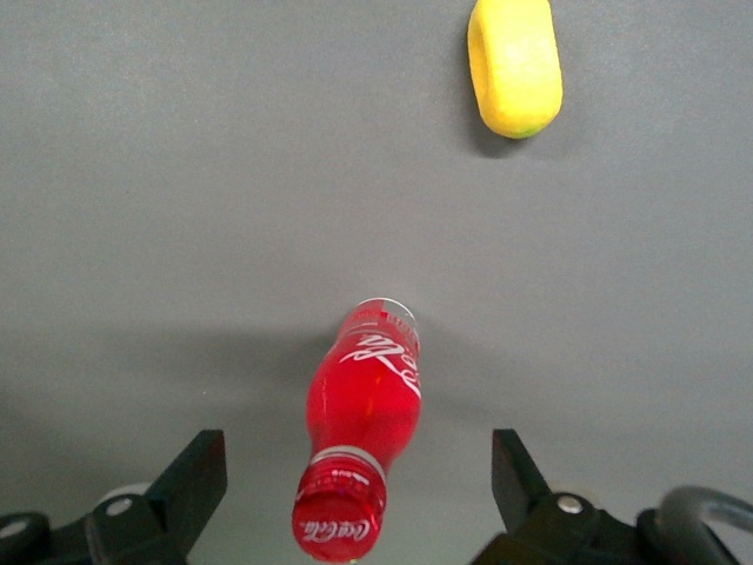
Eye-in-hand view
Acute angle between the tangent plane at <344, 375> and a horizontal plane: 75°
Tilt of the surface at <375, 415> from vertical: 17°
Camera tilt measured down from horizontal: 79°
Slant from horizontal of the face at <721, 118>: 0°
